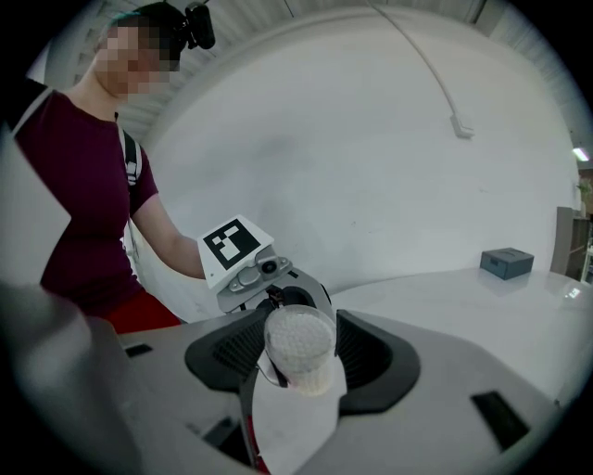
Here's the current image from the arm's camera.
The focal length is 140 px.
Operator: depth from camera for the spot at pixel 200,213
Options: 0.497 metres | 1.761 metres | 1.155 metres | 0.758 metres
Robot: 0.758 metres
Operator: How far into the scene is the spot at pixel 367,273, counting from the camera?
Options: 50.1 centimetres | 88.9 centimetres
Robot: 50.1 centimetres
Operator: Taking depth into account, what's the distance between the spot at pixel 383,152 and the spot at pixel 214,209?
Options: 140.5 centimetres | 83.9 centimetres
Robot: 83.9 centimetres
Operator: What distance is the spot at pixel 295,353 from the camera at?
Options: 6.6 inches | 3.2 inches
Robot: 3.2 inches
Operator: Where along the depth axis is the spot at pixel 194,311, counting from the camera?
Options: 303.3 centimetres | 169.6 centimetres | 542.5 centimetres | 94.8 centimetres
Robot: 94.8 centimetres
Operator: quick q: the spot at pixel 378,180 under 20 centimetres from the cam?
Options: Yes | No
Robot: No
